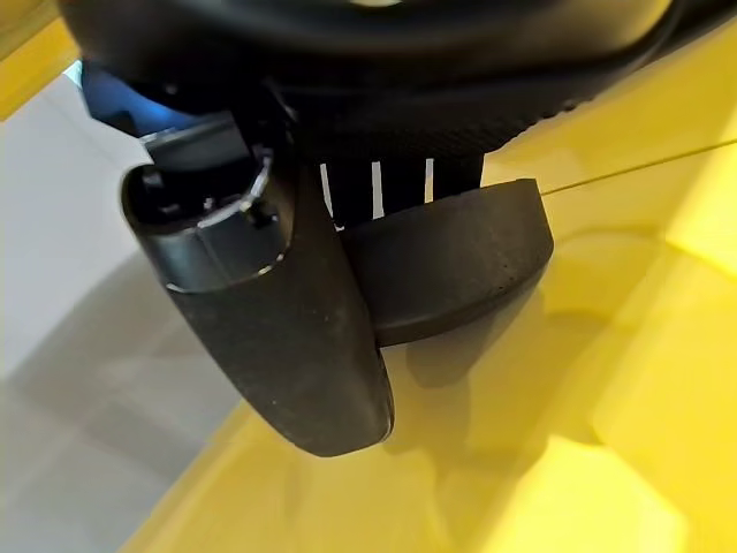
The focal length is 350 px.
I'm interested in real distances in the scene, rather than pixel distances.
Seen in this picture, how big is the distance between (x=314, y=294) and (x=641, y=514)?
0.347 feet

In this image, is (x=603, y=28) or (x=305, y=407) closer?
(x=603, y=28)

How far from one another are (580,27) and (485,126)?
19 millimetres

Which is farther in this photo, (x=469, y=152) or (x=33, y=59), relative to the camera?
(x=33, y=59)

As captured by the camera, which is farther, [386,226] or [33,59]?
[33,59]

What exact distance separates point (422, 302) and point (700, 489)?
8.8cm

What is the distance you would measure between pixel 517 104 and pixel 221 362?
0.226 feet

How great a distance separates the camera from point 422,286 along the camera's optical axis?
7.5 centimetres

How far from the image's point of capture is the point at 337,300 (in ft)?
0.214

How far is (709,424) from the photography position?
0.308 feet

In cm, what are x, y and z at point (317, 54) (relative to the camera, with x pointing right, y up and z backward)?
(-0.7, 3.3, -4.9)

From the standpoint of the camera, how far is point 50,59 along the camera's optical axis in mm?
161

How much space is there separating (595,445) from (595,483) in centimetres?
1.2

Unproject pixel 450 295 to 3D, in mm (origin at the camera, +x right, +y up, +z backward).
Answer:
(18, -2, -75)

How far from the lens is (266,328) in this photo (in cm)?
6.2

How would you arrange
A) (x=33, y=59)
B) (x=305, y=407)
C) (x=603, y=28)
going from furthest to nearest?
(x=33, y=59) > (x=305, y=407) > (x=603, y=28)

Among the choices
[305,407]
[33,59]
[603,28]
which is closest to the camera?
[603,28]

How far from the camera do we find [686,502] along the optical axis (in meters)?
0.087

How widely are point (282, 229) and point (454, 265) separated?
38 mm

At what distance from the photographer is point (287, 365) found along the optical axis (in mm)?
67

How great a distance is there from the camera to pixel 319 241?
62 mm

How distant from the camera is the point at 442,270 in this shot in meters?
0.075

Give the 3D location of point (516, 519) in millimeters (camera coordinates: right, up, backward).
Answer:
(49, -76, -114)
